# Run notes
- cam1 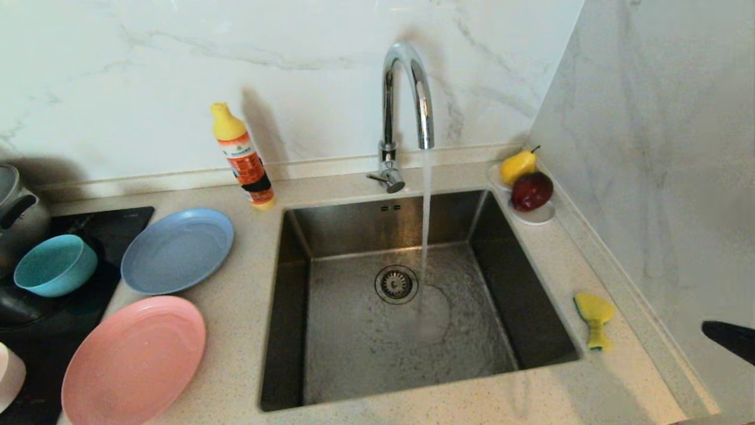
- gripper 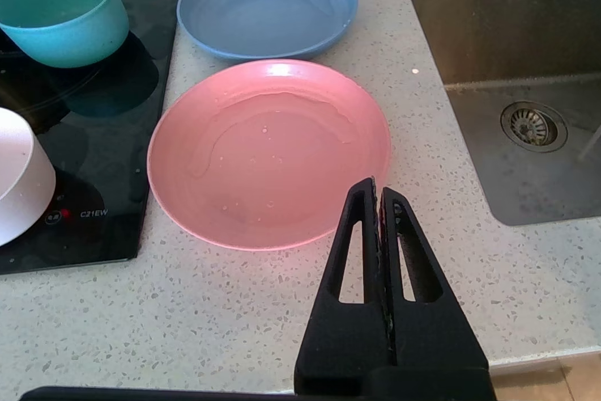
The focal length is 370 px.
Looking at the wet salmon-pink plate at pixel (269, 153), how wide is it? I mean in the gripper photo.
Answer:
Just about 194 mm.
